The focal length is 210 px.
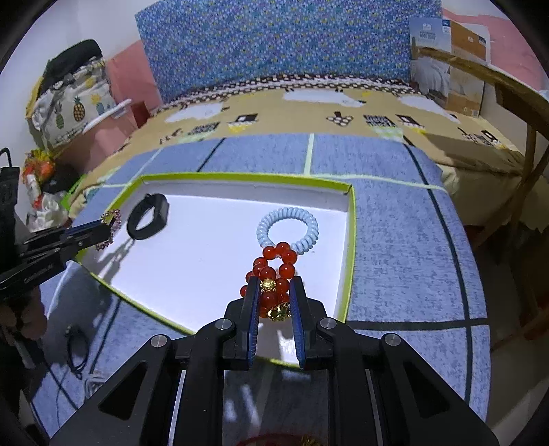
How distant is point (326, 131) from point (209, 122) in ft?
1.334

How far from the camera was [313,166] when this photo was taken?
9.90 inches

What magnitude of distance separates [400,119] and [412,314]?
65.6cm

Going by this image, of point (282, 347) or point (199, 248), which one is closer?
point (282, 347)

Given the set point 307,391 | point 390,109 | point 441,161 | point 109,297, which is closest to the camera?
point 307,391

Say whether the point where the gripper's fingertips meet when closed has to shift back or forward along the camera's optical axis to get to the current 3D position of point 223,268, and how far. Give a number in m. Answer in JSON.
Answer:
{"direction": "forward", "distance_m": 0.044}

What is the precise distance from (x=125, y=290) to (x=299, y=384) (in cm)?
18.0

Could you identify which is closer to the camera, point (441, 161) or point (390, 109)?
point (441, 161)

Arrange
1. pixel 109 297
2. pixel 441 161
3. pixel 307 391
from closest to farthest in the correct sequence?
pixel 307 391 → pixel 109 297 → pixel 441 161

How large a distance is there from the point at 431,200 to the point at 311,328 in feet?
0.700

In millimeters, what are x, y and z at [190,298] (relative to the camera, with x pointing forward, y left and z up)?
(158, 67, -56)

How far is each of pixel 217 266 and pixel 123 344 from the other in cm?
11.7

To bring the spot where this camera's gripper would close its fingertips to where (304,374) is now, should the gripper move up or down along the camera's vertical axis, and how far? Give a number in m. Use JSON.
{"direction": "down", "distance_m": 0.056}

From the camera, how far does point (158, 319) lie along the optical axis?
146 mm

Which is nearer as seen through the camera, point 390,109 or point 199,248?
point 199,248

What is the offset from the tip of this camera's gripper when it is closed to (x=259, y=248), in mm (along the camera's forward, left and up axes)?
(53, 13, 21)

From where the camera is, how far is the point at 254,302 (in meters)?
0.095

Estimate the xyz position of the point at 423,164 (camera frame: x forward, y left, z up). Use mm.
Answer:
(235, -215, 95)

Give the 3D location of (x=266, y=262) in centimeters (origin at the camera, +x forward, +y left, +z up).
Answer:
(13.9, 0.5, -2.1)

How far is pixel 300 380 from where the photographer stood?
0.109m

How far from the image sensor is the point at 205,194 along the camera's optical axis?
0.237 meters

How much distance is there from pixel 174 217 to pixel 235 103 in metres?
0.759

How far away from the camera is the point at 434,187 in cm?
20.3

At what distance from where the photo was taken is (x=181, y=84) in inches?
42.10

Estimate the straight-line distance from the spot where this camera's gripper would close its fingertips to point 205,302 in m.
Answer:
0.063

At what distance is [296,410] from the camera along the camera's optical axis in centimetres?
9.6

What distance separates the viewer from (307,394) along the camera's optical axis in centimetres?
10.2
